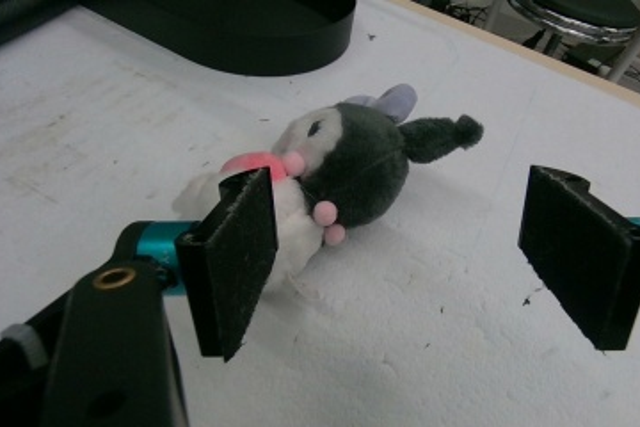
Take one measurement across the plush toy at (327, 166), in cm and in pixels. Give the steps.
Physical span ≈ 5.4 cm
Edge pixels: (293, 123), (370, 221)
Apparent span = sqrt((370 - 293)^2 + (221 - 123)^2) = 125 px
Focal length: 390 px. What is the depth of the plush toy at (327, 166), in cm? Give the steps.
Distance from the camera = focal length * physical span / apparent span = 390 * 5.4 / 125 = 16.8 cm
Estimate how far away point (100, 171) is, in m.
0.195
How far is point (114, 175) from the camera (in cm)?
19.5
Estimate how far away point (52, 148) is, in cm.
19.9
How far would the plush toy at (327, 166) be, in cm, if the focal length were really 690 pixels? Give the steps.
Distance from the camera = focal length * physical span / apparent span = 690 * 5.4 / 125 = 29.8 cm
